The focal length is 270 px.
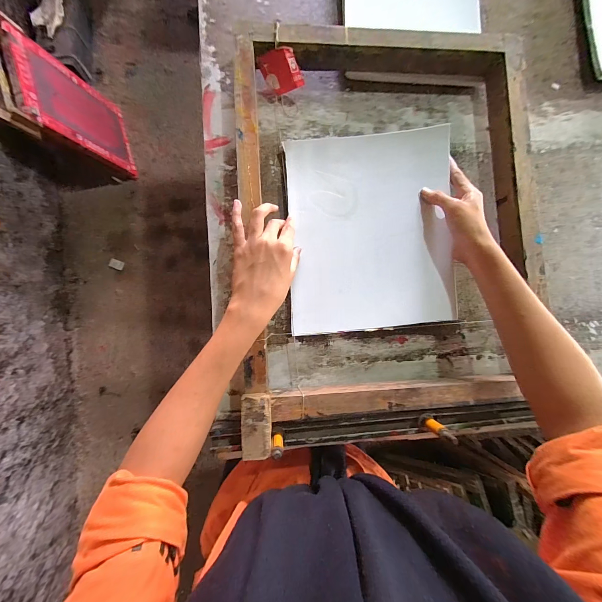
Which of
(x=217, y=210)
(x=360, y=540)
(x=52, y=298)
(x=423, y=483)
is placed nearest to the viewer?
(x=360, y=540)

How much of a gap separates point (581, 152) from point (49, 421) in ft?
5.33

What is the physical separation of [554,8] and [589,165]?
0.27 meters

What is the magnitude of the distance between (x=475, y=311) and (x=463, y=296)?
2.8 cm

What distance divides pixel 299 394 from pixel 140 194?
135.1 cm

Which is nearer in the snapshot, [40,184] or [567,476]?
[567,476]

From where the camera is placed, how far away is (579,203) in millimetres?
434

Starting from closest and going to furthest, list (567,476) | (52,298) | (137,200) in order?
(567,476), (52,298), (137,200)

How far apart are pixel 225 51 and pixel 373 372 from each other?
0.51 metres

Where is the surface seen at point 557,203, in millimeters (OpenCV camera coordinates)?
(407, -154, 434)

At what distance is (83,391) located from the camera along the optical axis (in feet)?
3.74

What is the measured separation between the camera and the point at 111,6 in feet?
4.27

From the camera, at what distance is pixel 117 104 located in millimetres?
1242

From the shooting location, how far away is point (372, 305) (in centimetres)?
38.6

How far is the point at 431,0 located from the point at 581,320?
549 millimetres

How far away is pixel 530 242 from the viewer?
36.9cm

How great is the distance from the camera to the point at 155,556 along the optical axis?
203mm

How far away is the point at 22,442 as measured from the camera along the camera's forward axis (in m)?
0.89

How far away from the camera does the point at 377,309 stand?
15.19 inches

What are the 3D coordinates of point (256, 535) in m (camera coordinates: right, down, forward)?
(-0.035, 0.183, 0.214)

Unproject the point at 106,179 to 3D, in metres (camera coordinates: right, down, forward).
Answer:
(-0.866, -0.541, 1.222)

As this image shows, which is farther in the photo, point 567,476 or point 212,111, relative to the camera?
point 212,111
